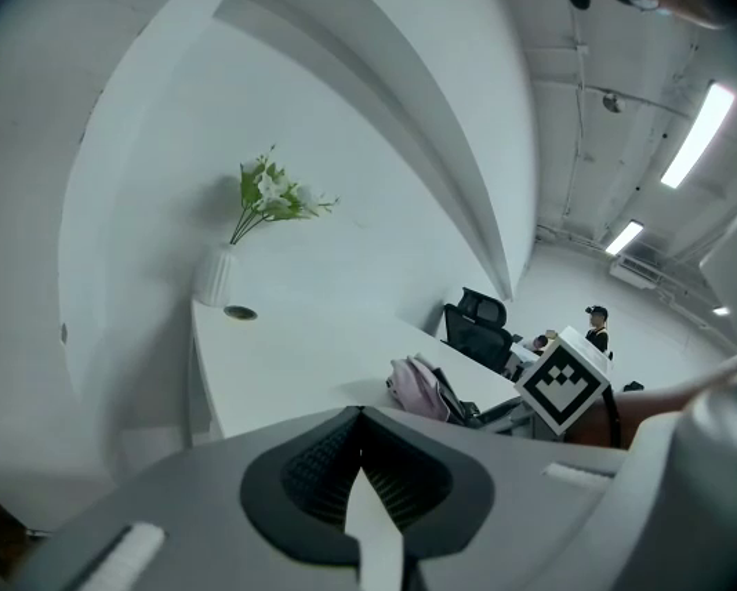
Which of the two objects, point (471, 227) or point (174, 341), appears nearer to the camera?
point (174, 341)

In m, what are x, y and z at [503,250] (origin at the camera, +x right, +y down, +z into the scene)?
(1.105, -0.374, 1.546)

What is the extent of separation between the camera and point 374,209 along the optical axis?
63.8cm

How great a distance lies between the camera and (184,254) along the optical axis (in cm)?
32.0

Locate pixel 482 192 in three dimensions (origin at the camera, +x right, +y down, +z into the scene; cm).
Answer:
(55.4, -50.1, 89.7)

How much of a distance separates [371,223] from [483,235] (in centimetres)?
118.5

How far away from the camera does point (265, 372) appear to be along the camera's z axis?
0.245 m

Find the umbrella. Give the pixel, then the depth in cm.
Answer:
(420, 387), 24.7 cm

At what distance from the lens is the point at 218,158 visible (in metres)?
0.303

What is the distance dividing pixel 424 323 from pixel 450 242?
50.2cm

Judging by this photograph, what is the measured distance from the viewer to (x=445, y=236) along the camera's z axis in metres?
1.043

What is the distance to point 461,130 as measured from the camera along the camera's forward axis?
56.2 centimetres

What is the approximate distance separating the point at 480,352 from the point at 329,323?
3.352 ft

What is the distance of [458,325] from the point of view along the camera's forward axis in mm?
1249

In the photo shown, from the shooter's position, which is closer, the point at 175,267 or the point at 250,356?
the point at 250,356

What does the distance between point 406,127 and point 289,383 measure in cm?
80.0

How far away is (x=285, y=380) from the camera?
24.7 cm

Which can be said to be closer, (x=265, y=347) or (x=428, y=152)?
(x=265, y=347)
